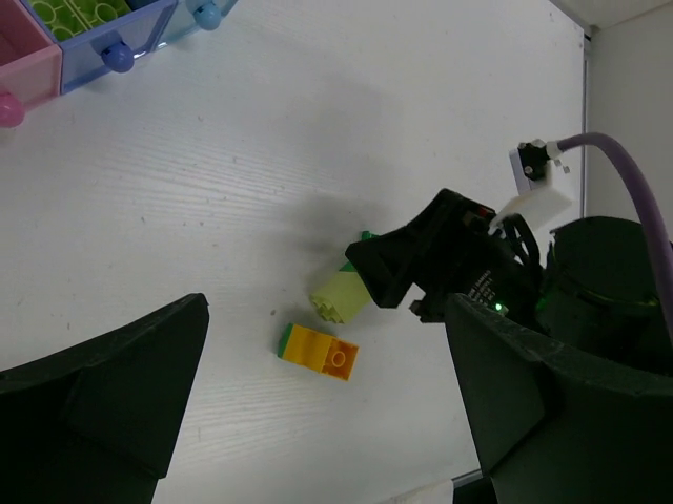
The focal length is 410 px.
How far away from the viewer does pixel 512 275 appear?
0.275 meters

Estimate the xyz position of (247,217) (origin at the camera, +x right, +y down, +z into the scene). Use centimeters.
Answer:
(-7.9, -3.4, 35.3)

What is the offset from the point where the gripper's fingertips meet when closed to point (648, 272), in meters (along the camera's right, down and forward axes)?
(0.151, -0.009, 0.042)

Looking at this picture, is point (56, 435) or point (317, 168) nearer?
point (56, 435)

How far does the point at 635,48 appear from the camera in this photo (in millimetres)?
714

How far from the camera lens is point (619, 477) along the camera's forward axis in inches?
2.45

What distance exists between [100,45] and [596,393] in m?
0.293

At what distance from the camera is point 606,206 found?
0.729 m

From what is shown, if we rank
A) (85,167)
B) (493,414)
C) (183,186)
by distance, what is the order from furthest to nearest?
(183,186) → (85,167) → (493,414)

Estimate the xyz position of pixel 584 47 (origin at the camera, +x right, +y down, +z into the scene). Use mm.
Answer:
(426, -367, 709)

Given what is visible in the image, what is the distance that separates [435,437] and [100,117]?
1.537 ft

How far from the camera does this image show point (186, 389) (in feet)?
0.437

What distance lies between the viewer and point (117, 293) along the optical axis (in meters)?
0.296

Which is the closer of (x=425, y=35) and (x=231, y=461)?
(x=231, y=461)

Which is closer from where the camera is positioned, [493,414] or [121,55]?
[493,414]

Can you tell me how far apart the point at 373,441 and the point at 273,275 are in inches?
8.36

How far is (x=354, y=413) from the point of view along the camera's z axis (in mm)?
418

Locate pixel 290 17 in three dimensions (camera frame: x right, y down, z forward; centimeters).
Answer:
(-4.5, -22.3, 37.8)

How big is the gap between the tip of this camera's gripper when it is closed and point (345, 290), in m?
0.225

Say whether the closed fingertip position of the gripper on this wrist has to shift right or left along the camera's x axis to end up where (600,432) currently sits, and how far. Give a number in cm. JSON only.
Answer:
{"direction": "right", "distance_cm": 4.6}

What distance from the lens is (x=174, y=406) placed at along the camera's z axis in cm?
12.3

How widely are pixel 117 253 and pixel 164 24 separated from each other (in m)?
0.161

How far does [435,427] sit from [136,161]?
424 mm

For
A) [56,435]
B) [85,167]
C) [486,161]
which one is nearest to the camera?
[56,435]

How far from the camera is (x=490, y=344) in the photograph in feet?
0.351

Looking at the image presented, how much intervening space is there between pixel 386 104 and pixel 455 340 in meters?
0.364

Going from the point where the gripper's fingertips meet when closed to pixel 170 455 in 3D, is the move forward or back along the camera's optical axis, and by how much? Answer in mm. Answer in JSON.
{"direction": "back", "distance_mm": 28}
